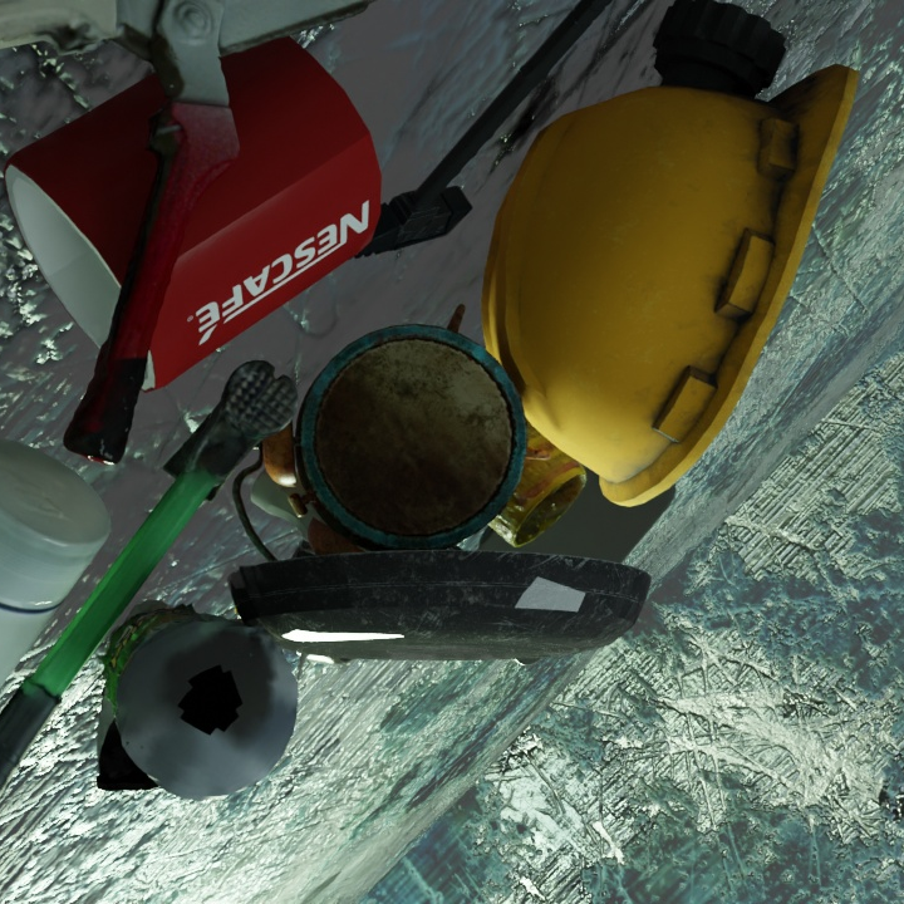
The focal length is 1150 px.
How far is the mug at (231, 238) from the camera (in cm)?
40.3
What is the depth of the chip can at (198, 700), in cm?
54.5
